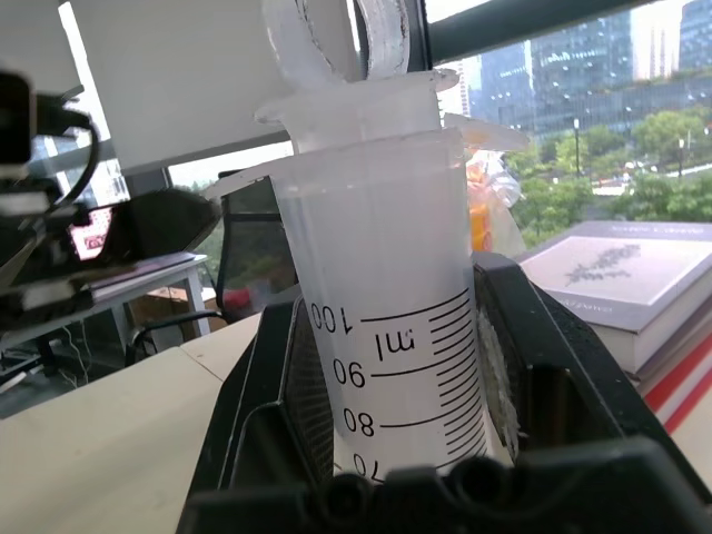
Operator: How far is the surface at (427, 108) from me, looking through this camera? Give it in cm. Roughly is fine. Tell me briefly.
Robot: Somewhere near 7 cm.
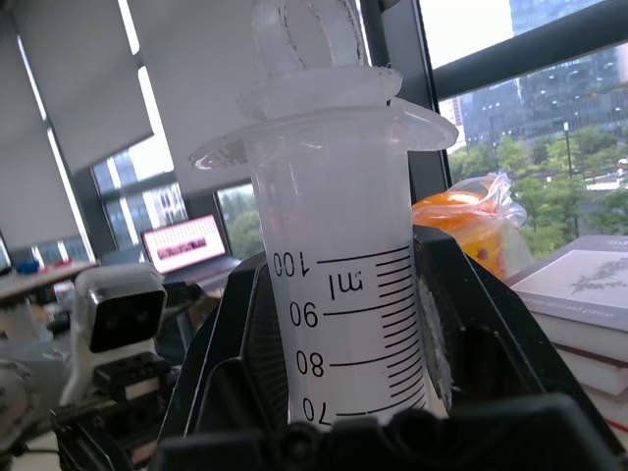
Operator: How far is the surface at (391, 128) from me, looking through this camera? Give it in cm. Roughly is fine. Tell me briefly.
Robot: Somewhere near 8 cm.
